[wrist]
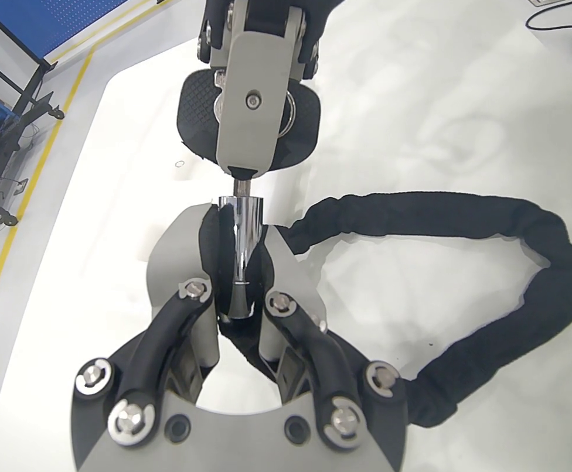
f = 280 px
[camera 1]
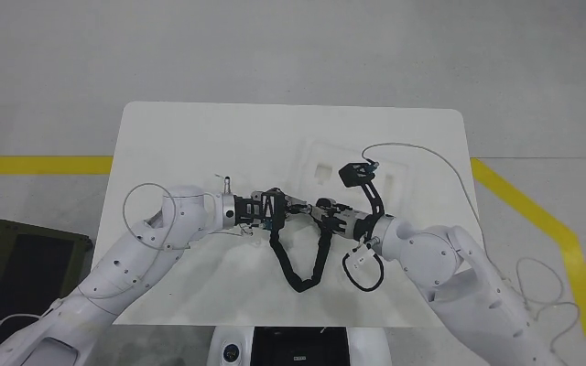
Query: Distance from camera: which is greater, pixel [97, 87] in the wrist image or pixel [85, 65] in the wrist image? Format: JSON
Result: {"answer": "pixel [85, 65] in the wrist image"}
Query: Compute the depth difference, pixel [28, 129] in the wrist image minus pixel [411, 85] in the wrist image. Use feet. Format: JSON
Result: {"answer_ft": 5.8}
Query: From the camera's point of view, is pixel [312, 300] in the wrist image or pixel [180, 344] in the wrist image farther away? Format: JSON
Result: {"answer": "pixel [312, 300] in the wrist image"}
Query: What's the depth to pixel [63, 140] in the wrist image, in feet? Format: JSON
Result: {"answer_ft": 5.8}
